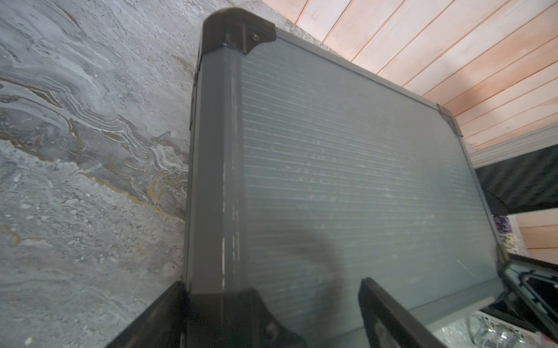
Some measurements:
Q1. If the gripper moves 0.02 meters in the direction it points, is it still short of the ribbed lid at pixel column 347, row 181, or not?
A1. yes

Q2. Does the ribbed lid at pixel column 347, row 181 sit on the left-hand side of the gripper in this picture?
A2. no

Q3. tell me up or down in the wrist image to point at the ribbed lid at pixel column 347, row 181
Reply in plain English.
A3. Up, toward the ribbed lid at pixel column 347, row 181.

